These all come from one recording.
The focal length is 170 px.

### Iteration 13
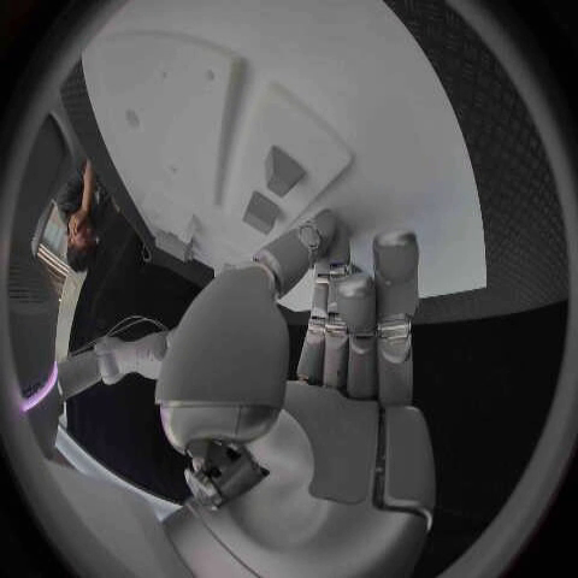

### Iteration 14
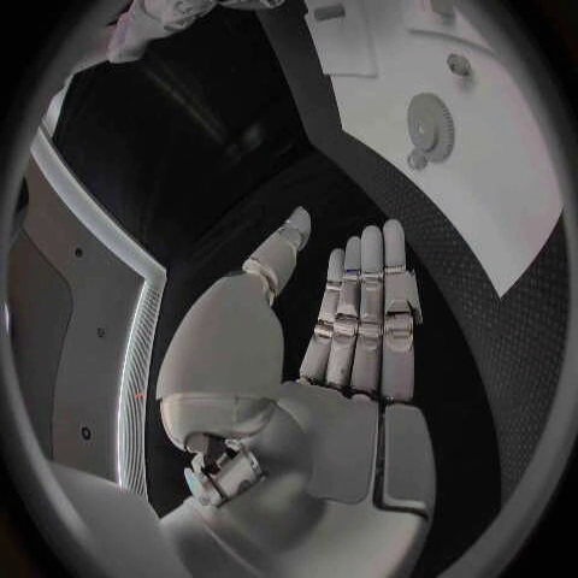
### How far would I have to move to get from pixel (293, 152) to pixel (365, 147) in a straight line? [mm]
1158 mm

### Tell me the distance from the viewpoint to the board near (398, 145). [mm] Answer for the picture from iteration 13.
62 mm

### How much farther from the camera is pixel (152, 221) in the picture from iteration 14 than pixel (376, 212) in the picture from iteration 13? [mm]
1069 mm

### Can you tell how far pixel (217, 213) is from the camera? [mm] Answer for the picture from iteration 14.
1409 mm

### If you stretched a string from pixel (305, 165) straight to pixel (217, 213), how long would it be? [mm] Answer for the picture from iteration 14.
869 mm

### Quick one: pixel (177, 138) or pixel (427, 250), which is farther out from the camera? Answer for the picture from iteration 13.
pixel (427, 250)

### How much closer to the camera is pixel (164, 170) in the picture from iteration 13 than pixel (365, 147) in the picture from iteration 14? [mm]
142 mm

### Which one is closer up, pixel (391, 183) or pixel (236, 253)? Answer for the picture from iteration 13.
pixel (391, 183)

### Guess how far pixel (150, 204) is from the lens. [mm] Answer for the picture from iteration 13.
157 mm

